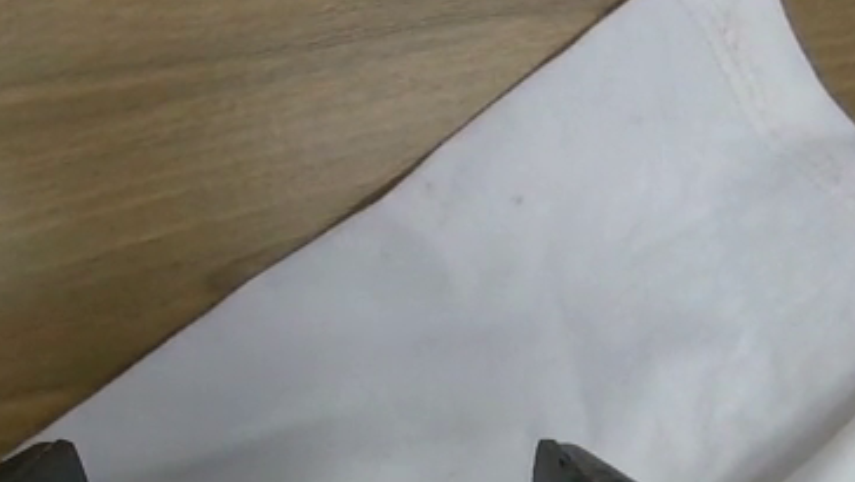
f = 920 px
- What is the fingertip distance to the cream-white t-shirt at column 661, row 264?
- 109 mm.
